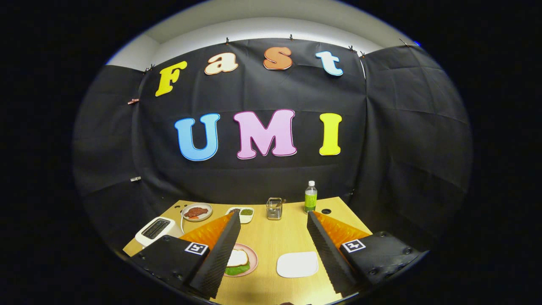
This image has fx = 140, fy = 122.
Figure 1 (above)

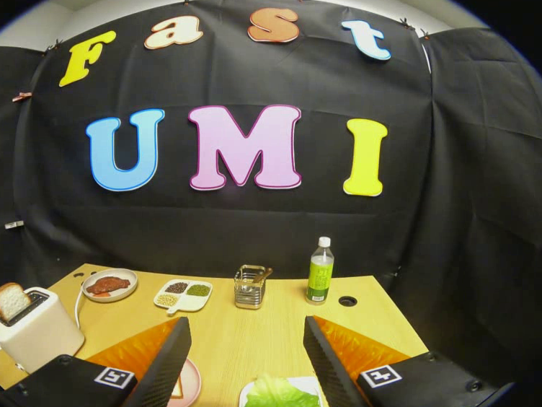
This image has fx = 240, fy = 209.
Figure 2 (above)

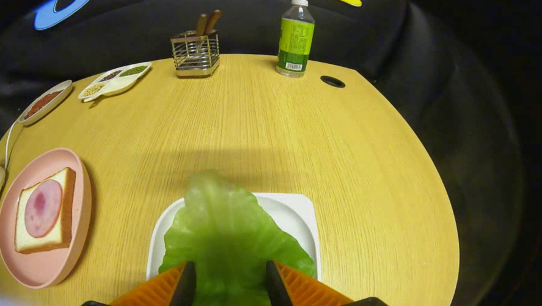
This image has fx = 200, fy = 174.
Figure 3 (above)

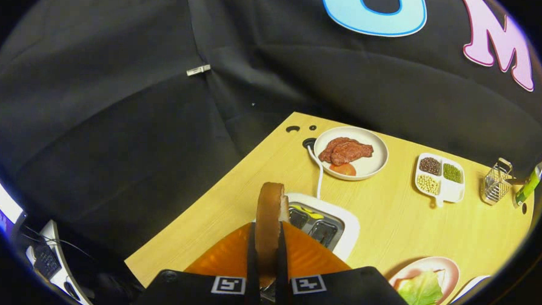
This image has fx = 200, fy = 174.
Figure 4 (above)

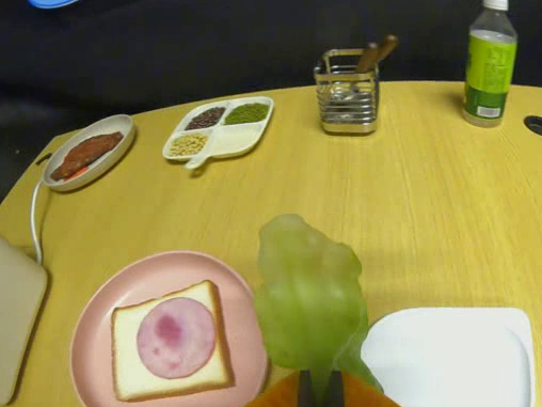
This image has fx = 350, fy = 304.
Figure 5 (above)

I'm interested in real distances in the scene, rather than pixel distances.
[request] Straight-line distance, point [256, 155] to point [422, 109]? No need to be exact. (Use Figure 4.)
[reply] The Euclidean distance from point [256, 155] to point [422, 109] measures 55 cm.
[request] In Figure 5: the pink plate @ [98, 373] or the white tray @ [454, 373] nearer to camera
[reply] Of the pink plate @ [98, 373] and the white tray @ [454, 373], the camera is closer to the white tray.
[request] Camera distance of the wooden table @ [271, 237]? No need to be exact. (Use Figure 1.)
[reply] Looking through the camera, the wooden table @ [271, 237] is about 52 cm away.
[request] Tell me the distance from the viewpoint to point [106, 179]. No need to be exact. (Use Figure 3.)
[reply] As far as I can tell, point [106, 179] is 17 cm from the camera.
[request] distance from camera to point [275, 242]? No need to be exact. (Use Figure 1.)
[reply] Relative to the camera, point [275, 242] sits at a depth of 48 cm.
